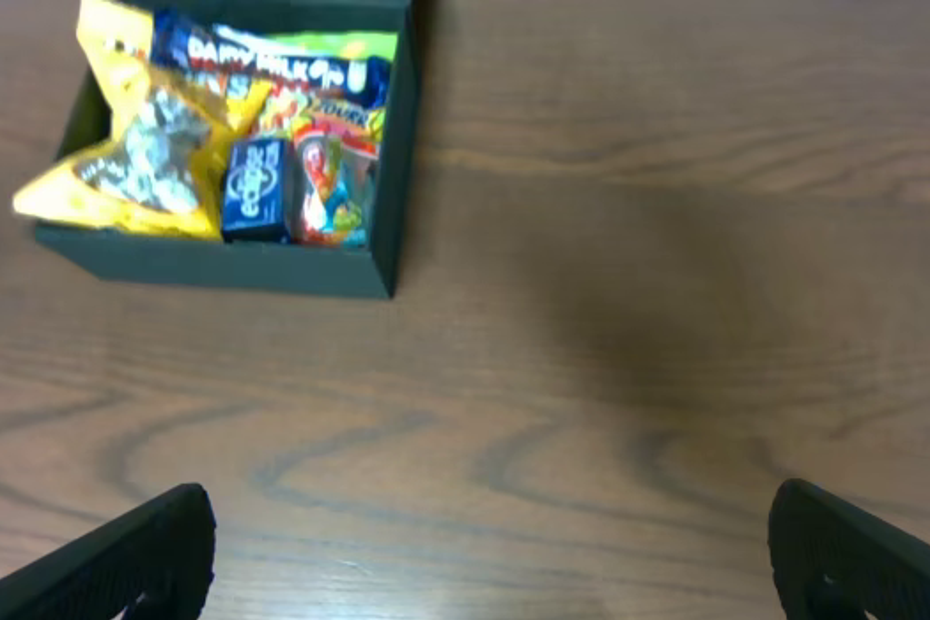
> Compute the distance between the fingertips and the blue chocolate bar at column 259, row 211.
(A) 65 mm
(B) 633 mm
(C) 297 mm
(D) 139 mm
(C)
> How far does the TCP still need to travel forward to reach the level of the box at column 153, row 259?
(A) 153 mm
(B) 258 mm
(B)
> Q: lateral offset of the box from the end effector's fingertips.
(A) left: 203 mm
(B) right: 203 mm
(A)
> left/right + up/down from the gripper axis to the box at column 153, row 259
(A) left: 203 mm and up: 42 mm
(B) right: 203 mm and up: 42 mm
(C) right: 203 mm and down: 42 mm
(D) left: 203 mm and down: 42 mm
(D)
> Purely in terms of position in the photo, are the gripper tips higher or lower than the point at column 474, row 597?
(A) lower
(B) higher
(B)
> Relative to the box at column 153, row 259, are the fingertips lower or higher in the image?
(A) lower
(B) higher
(A)
